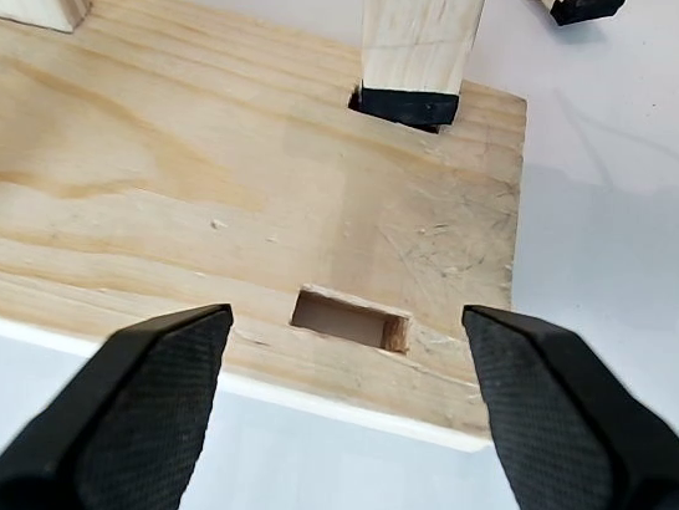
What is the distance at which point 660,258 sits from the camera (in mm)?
166

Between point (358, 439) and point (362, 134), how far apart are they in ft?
0.371

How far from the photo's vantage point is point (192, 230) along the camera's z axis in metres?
0.127

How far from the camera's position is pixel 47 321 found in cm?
10.9

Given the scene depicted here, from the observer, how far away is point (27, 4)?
0.498 feet

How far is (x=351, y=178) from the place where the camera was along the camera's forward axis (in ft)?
0.469

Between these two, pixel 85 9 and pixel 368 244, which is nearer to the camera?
pixel 368 244

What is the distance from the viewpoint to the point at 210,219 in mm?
129

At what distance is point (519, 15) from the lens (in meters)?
0.220

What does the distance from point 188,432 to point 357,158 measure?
0.358 ft

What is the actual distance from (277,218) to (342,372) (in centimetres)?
5.7

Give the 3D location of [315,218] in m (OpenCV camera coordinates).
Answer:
(-0.008, -0.013, 0.134)

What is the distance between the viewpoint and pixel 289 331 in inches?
4.54

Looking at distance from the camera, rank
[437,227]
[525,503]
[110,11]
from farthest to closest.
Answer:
[110,11], [437,227], [525,503]

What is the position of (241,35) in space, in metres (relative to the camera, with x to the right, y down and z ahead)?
(-0.040, -0.090, 0.166)

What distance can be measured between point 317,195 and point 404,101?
5.3cm

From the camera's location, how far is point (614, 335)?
0.487ft

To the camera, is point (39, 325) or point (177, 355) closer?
point (177, 355)

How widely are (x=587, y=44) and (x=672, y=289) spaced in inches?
5.59

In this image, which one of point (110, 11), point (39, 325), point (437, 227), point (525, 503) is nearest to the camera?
point (525, 503)

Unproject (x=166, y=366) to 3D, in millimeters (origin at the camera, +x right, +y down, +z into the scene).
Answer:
(-32, 21, 68)

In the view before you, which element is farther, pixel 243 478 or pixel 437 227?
pixel 437 227

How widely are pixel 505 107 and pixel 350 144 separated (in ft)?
0.236
